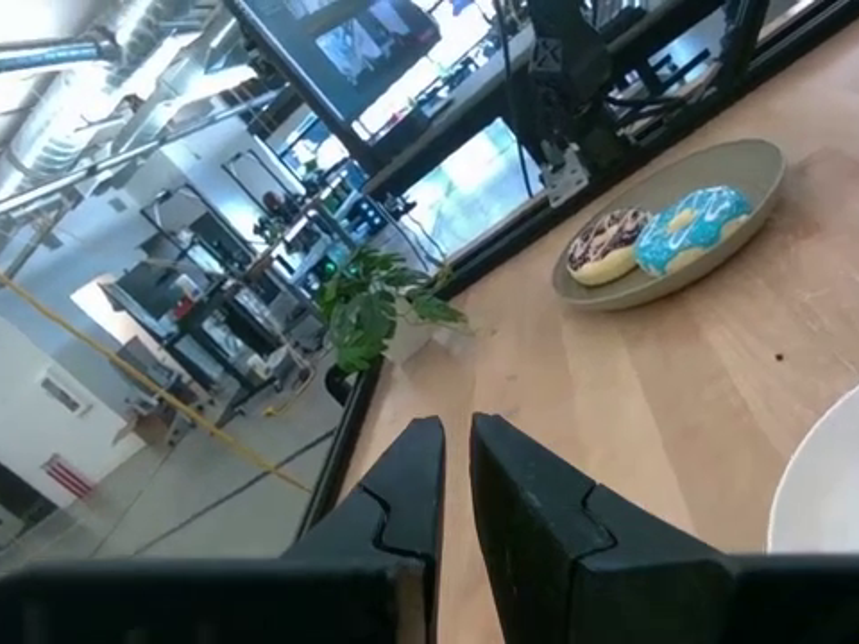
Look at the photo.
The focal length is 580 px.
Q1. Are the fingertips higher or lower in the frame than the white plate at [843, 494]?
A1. Higher.

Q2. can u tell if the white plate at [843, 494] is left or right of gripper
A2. Right.

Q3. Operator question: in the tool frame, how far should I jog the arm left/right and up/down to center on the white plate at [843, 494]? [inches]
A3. Right: 6.4in; down: 3.2in.

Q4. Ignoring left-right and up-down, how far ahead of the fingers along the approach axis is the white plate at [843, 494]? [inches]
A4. 3.6in.

